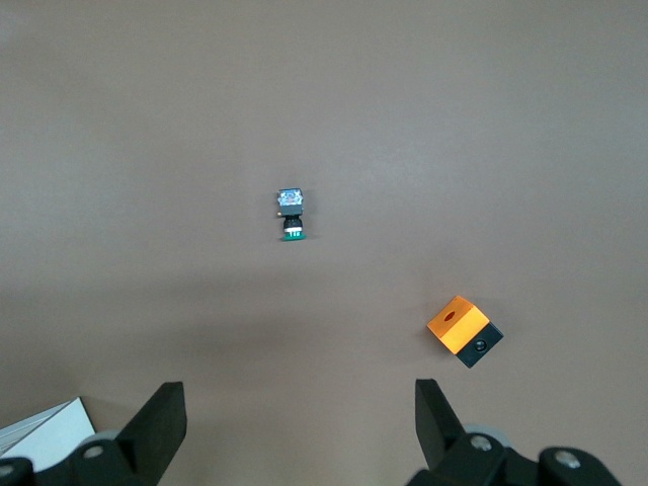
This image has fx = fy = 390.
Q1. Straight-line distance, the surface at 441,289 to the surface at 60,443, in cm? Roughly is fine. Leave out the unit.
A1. 63

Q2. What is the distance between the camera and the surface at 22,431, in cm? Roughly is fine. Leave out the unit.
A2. 58

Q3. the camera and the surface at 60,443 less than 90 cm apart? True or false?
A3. True

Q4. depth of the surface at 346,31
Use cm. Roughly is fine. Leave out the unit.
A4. 60

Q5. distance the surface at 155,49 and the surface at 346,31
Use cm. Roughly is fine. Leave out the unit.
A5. 30

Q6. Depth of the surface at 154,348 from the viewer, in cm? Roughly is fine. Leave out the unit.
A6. 65

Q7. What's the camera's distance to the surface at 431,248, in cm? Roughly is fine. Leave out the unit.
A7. 63

